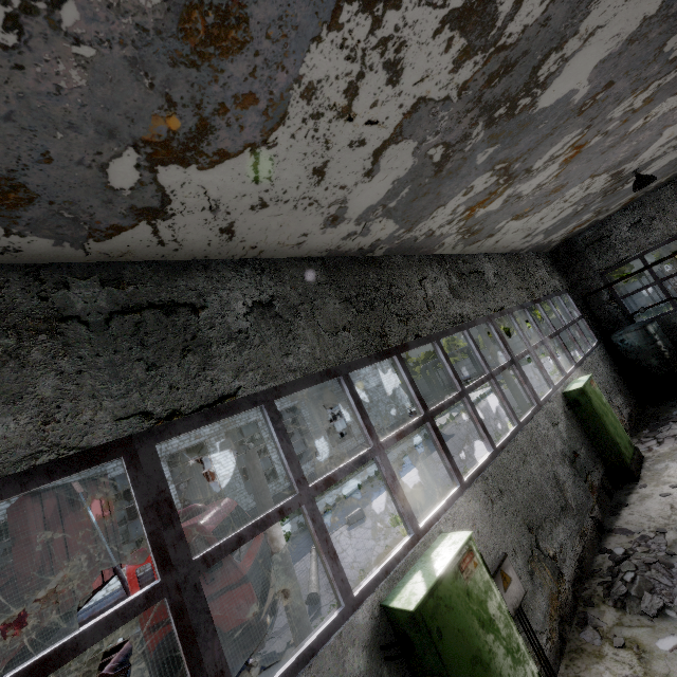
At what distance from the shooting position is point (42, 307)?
3.02m

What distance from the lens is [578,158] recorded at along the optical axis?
6.45 metres

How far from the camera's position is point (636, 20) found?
11.9 feet

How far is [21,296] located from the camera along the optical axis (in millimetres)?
2963

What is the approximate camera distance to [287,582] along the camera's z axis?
8.28 metres

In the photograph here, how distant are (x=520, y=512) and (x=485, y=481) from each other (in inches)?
37.6

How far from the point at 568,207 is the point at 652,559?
838 cm

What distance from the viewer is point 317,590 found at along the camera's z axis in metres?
9.84

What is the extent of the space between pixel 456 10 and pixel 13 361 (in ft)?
14.7

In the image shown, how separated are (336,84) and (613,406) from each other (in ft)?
42.1

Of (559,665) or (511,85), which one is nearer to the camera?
(511,85)

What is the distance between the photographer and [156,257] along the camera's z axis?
3801 millimetres

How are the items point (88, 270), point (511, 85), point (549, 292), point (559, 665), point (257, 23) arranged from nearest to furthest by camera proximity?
point (257, 23) < point (88, 270) < point (511, 85) < point (559, 665) < point (549, 292)

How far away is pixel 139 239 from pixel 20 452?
2.09 metres

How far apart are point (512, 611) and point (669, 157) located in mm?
11750

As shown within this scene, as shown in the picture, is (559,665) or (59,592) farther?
(59,592)

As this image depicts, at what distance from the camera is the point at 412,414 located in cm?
3406

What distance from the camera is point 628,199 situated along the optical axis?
471 inches

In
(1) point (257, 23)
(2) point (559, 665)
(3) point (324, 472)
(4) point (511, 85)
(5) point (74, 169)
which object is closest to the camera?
(1) point (257, 23)

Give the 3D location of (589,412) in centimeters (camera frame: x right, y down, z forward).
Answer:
(642, 188, 865)

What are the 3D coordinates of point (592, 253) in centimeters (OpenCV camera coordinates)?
(1050, -352, 1398)

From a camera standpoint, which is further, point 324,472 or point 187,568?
point 324,472

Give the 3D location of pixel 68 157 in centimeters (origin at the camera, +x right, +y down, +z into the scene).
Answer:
(-191, -128, 239)
